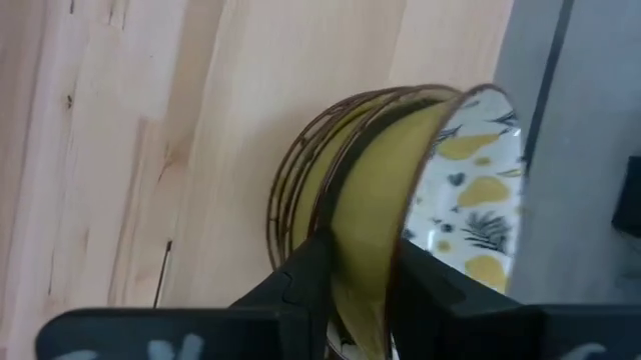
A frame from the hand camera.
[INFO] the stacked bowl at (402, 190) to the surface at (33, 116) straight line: 31 cm
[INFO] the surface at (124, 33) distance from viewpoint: 27 cm
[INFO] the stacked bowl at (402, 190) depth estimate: 8 cm
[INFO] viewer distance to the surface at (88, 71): 27 cm
